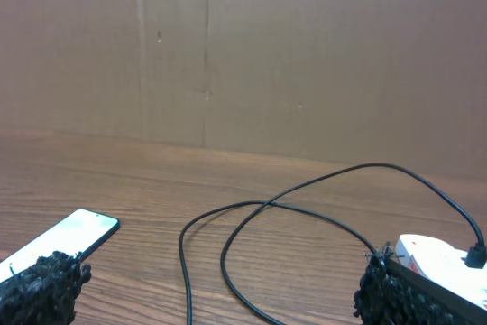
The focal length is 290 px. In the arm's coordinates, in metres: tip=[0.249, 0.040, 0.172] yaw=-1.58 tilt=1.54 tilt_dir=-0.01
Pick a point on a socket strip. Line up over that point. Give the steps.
Socket strip: at (448, 262)
Going straight down, the gripper lands: below the image
Error right in the image ~ 0.222 m
Error up in the image ~ 0.143 m
Image right, in the arm's axes = (cos(yaw), sin(yaw)) = (cos(-1.58), sin(-1.58)) = (-0.009, -1.000)
Image up, in the arm's axes = (-sin(yaw), cos(yaw)) = (1.000, -0.009)
Move = error right * image right + error up * image up = 0.222 * (-0.009, -1.000) + 0.143 * (1.000, -0.009) = (0.141, -0.223) m
New position = tip + move = (0.249, 0.040) + (0.141, -0.223) = (0.390, -0.183) m
Distance to move = sqrt(0.141**2 + (-0.223)**2) = 0.264 m
Lined up before the move (within 0.02 m)? 0.264 >= 0.02, so no
